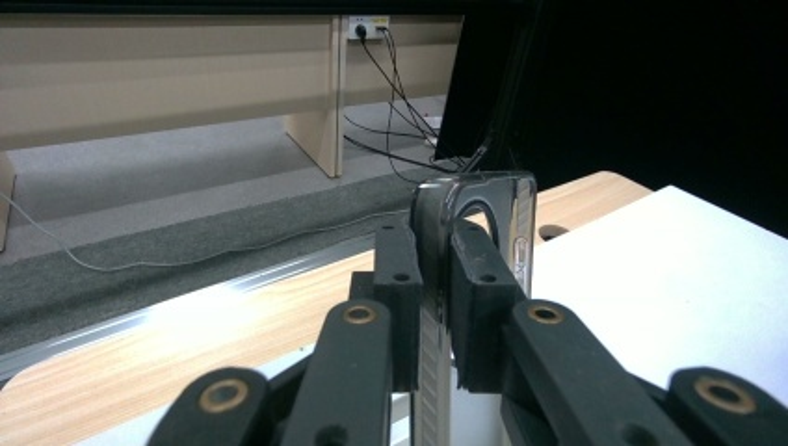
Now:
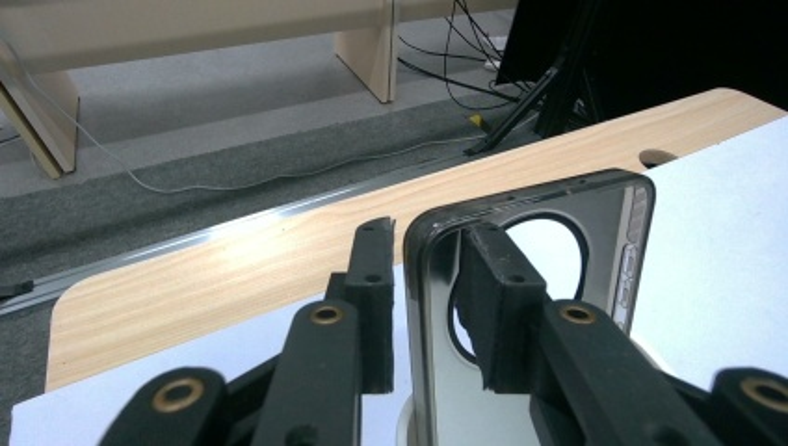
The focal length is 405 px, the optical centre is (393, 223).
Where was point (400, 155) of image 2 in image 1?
[348, 226]
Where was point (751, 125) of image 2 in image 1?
[626, 201]
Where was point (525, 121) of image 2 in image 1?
hidden
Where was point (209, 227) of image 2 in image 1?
[152, 305]
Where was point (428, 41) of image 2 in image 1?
[372, 120]
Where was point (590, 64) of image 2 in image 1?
[513, 143]
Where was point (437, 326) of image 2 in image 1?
hidden
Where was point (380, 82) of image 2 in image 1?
[328, 158]
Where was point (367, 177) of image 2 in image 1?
[316, 248]
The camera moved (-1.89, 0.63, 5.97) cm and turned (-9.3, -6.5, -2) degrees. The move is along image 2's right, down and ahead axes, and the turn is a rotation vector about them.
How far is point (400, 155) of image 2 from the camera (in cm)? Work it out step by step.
Same point in image 1: (348, 226)
Lens distortion: small
With the camera's turn undone = (348, 226) rotated by (9.3, 6.5, 2) degrees = (395, 159)
Disparity in x = 395 - 400 = -5 px, too small to triangulate
Depth by eye ≈ 150.3 cm
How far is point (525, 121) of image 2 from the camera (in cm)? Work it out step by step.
Same point in image 1: hidden, so can't triangulate
Depth by eye ≈ 164.9 cm
